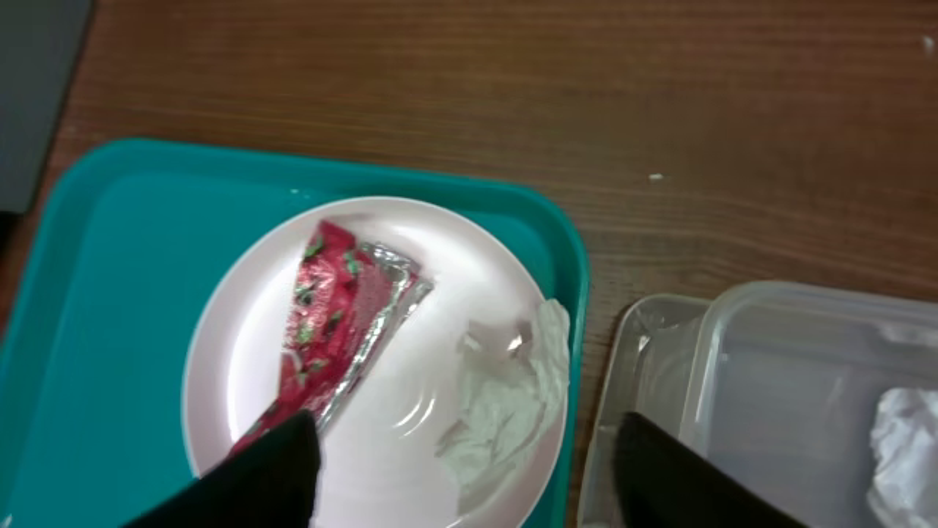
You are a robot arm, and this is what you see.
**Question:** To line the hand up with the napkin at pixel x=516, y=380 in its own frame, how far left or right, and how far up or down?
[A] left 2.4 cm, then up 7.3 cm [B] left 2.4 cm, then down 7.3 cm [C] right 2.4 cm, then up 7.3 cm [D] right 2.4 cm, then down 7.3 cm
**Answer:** [D]

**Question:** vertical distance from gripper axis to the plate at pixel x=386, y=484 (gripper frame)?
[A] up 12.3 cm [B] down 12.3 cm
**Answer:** [B]

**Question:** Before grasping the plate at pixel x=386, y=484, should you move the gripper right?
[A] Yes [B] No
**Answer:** [B]

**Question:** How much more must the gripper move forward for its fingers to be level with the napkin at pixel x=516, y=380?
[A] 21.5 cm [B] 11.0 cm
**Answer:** [B]

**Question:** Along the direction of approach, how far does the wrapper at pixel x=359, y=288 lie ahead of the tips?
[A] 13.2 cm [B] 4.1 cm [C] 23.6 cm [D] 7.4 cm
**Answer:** [A]

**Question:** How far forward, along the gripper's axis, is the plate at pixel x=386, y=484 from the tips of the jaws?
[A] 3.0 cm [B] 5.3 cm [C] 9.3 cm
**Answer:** [C]

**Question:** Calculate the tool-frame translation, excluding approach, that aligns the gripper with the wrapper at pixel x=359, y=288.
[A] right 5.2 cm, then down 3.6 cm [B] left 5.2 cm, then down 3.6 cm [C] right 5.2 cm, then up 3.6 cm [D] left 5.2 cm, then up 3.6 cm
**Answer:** [B]

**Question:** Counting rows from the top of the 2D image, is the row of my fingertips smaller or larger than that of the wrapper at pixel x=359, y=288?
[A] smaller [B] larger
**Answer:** [B]

